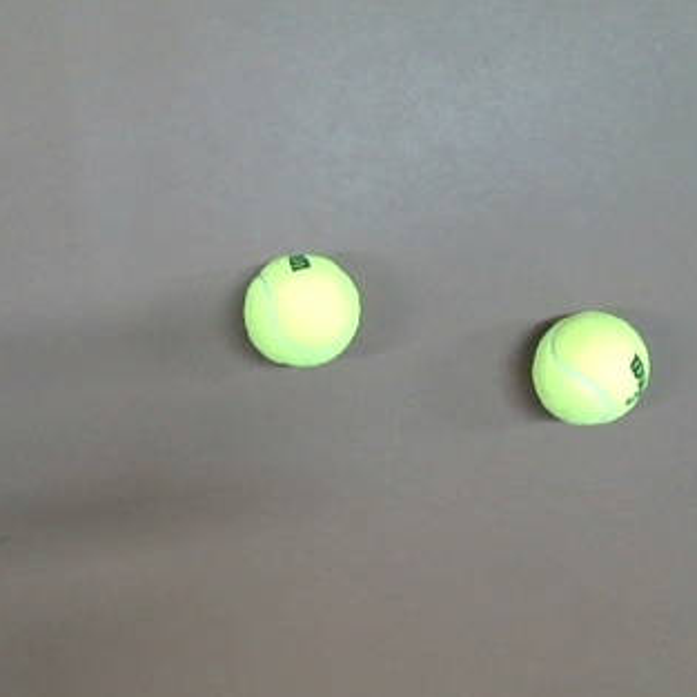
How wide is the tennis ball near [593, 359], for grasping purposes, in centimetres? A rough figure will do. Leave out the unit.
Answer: 7
